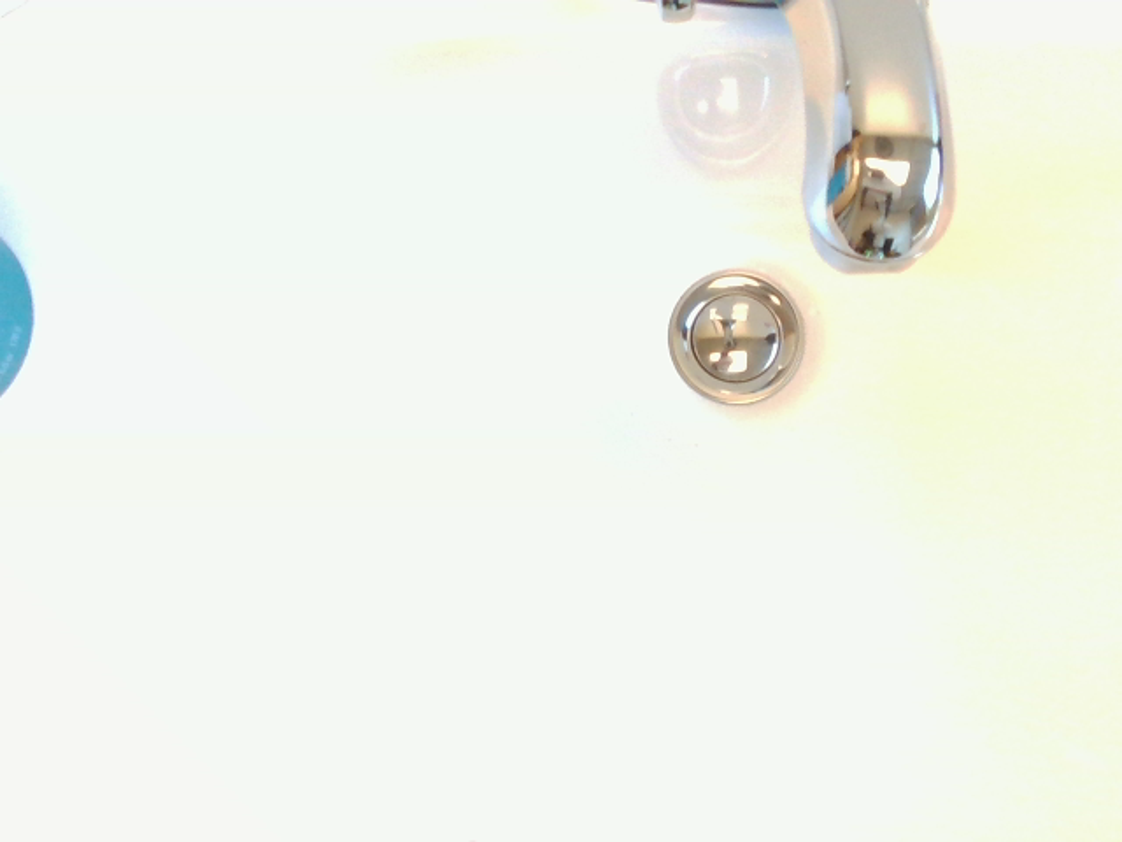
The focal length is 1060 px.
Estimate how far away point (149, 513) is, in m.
0.514
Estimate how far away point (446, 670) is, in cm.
50.3
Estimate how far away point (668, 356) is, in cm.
51.1
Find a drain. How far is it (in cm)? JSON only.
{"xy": [740, 335], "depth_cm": 50.6}
